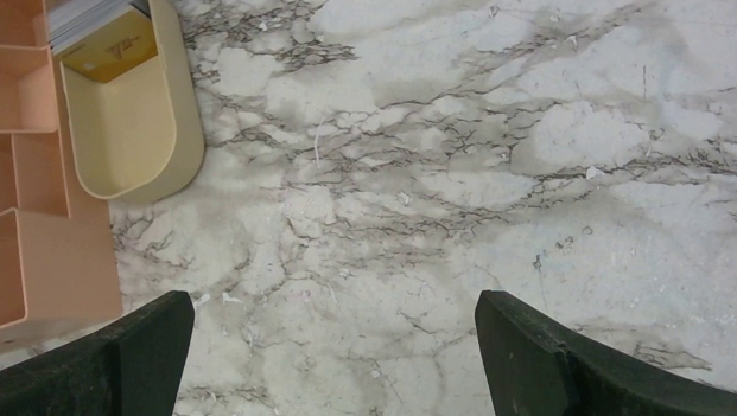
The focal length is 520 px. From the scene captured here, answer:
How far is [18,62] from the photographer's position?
0.456 meters

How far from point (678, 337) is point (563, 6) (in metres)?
0.224

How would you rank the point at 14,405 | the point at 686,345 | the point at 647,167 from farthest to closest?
1. the point at 647,167
2. the point at 686,345
3. the point at 14,405

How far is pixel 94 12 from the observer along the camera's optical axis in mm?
413

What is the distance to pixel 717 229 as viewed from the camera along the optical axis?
301 mm

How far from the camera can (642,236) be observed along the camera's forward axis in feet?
1.026

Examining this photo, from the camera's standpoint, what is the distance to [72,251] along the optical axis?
1.307ft

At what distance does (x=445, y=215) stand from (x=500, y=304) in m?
0.225

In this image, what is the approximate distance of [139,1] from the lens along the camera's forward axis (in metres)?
0.412

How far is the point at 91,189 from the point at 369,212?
0.227 meters

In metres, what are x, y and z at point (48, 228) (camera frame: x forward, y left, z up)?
(0.383, 0.244, -0.015)

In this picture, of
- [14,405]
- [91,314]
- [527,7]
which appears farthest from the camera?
[91,314]

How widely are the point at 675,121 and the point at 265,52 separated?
0.301 meters

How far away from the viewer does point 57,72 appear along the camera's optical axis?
44.2cm

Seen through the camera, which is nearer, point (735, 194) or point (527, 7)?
point (735, 194)

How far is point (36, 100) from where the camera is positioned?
1.524 feet

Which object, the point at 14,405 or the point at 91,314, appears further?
the point at 91,314

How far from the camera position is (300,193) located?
1.289 ft

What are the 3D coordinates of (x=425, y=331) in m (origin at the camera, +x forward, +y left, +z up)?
(0.345, -0.038, -0.084)

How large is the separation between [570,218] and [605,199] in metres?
0.024

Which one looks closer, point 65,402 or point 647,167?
point 65,402

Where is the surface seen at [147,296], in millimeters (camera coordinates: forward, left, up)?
(423, 185, -75)

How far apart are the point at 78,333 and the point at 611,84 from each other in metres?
0.462
